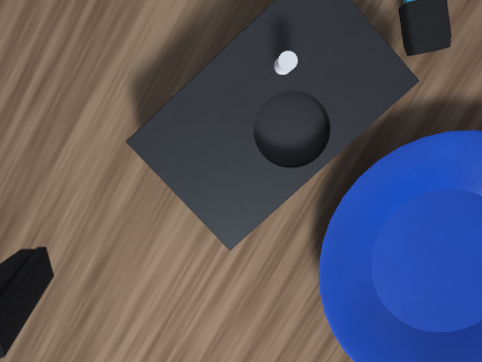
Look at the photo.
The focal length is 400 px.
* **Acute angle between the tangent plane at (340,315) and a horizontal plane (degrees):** 22
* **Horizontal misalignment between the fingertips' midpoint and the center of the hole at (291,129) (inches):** 1.3
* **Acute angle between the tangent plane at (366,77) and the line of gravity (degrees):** 90
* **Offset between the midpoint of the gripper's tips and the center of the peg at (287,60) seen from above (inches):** 2.4
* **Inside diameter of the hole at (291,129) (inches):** 1.6
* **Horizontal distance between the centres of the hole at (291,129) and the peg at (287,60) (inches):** 1.3
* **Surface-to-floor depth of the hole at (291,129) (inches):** 0.4
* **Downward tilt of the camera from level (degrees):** 81
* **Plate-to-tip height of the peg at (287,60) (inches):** 0.7
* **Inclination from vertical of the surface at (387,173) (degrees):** 68
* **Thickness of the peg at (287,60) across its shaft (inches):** 0.3
